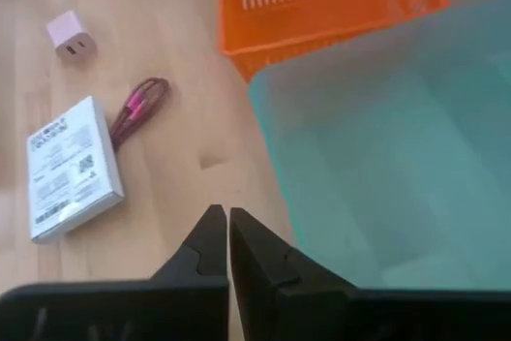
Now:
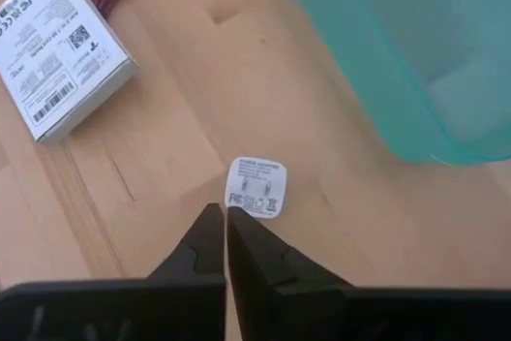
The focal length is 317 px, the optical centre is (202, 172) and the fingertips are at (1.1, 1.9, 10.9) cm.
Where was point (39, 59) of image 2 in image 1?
[55, 174]
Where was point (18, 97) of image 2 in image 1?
[33, 199]
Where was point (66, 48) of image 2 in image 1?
[74, 171]
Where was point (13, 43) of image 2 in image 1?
[43, 155]
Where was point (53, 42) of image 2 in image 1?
[68, 163]
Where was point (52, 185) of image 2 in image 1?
[38, 275]
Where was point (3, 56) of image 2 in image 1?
[35, 164]
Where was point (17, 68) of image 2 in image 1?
[39, 176]
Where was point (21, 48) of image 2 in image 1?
[47, 161]
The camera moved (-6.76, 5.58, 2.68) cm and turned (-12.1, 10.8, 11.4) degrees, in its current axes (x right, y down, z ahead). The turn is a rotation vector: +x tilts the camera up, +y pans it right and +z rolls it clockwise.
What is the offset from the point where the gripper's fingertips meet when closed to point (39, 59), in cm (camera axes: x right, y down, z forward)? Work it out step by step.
Match in image 1: (55, 174)
Lens distortion: small
With the camera's turn undone = (55, 174) rotated by (12.1, -10.8, -11.4) degrees = (-31, 142)
Parallax in y = 142 − 59 = 83 px
Pixels from centre = 142 − 172 = -30 px
Depth = (focal length × move down − pixels from centre × move ahead) ÷ parallax = (317 × 5.58 − (-30) × 2.68) ÷ 83 = (1768.86 − (-80.4)) ÷ 83 = 1849.26 ÷ 83 = 22.3 cm
Right of the camera = (x − centre x) × depth ÷ focal length = (39 − 202) × 22.3 ÷ 317 = -11.5 cm
Down from the camera = (y − centre y) × depth ÷ focal length = (59 − 172) × 22.3 ÷ 317 = -7.9 cm
Offset = (right, down, depth) − fingertips = (-11.5, -7.9, 22.3) − (1.1, 1.9, 10.9) = (-12.6, -9.8, 11.4) cm
Between the fingers? no
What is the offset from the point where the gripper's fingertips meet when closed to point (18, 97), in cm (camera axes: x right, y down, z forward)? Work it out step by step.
Match in image 1: (33, 199)
Lens distortion: small
With the camera's turn undone = (33, 199) rotated by (12.1, -10.8, -11.4) degrees = (-48, 175)
Parallax in y = 175 − 97 = 78 px
Pixels from centre = 175 − 172 = 3 px
Depth = (focal length × move down − pixels from centre × move ahead) ÷ parallax = (317 × 5.58 − 3 × 2.68) ÷ 78 = (1768.86 − 8.04) ÷ 78 = 1760.82 ÷ 78 = 22.6 cm
Right of the camera = (x − centre x) × depth ÷ focal length = (18 − 202) × 22.6 ÷ 317 = -13.1 cm
Down from the camera = (y − centre y) × depth ÷ focal length = (97 − 172) × 22.6 ÷ 317 = -5.3 cm
Offset = (right, down, depth) − fingertips = (-13.1, -5.3, 22.6) − (1.1, 1.9, 10.9) = (-14.2, -7.2, 11.7) cm
Between the fingers? no
